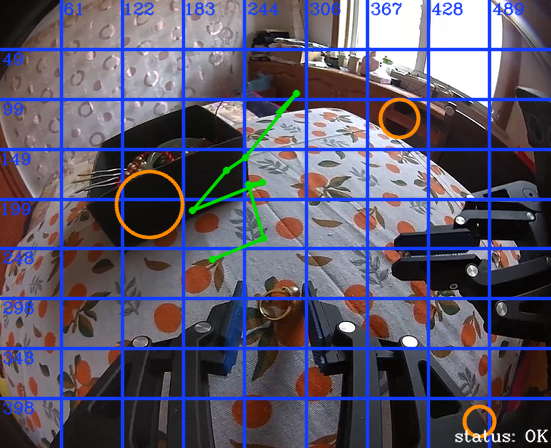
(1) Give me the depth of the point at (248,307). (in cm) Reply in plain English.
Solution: I'd estimate 12.4 cm.
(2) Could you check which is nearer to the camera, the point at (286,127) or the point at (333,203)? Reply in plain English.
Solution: Pretty sure it's the point at (333,203).
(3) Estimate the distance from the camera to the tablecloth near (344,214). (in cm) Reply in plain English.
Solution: It's roughly 17.5 cm from the lens.
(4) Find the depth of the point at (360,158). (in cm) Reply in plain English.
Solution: 23.6 cm.
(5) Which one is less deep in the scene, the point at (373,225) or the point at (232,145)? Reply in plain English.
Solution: The point at (232,145) is in front.
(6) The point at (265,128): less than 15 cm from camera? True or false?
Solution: false
